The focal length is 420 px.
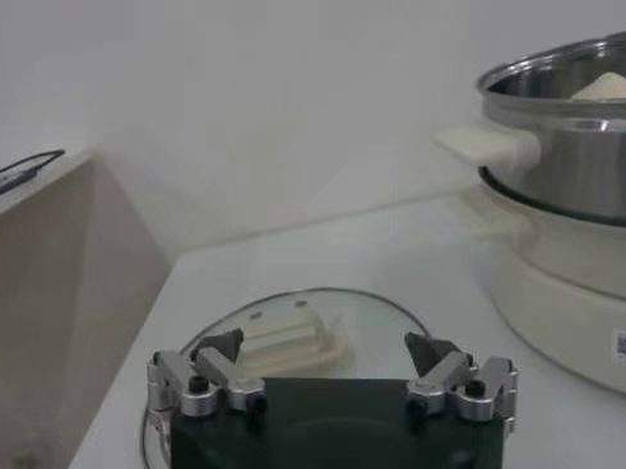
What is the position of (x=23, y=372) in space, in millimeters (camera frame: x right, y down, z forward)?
(-576, 275, 819)

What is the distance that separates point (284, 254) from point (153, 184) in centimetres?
24.1

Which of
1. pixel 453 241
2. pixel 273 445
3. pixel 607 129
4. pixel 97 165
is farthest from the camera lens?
pixel 97 165

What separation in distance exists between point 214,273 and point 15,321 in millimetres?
447

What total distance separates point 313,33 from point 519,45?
289 mm

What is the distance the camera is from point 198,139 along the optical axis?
63.3cm

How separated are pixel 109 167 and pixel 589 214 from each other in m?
0.63

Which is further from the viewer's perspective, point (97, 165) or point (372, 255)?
point (97, 165)

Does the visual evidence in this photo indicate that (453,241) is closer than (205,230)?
Yes

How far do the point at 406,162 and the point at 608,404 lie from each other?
0.43 metres

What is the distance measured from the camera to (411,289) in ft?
1.57

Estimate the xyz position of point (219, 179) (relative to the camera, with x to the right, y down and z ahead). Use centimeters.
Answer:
(-14.7, -8.7, 66.1)

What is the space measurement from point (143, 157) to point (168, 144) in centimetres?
4.6

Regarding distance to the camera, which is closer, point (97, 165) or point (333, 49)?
point (333, 49)

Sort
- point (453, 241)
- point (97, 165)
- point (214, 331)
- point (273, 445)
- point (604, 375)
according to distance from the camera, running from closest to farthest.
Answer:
point (273, 445) → point (604, 375) → point (214, 331) → point (453, 241) → point (97, 165)

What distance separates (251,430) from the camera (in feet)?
0.43

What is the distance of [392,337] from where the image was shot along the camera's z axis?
416 millimetres

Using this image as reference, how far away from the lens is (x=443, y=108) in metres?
0.62

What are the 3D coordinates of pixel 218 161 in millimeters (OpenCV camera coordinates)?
(-147, -113, 649)

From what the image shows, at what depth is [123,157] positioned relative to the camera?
2.104 feet

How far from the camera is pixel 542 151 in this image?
26.8cm

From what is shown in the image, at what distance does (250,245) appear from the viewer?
2.206 feet

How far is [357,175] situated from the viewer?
664mm
